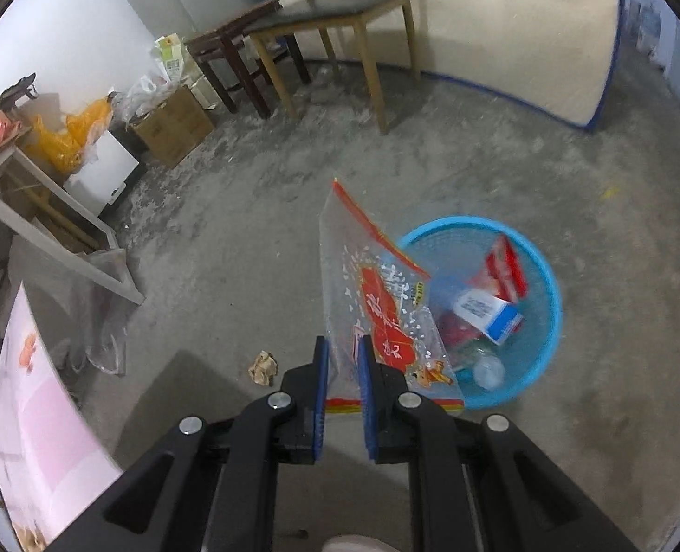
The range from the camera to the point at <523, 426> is 40 cm.
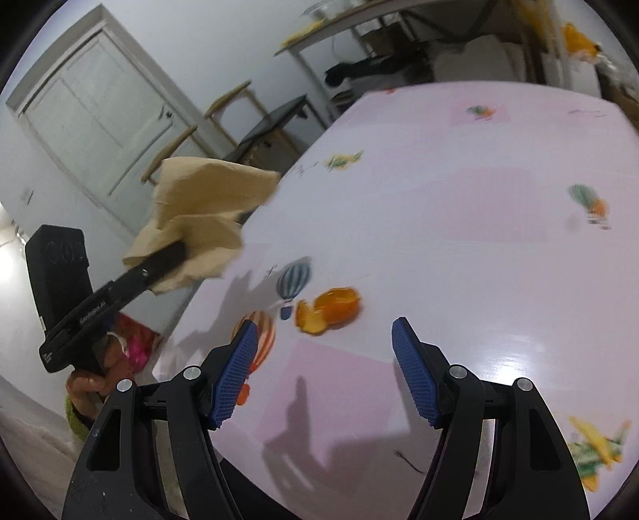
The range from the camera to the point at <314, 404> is 17 cm.
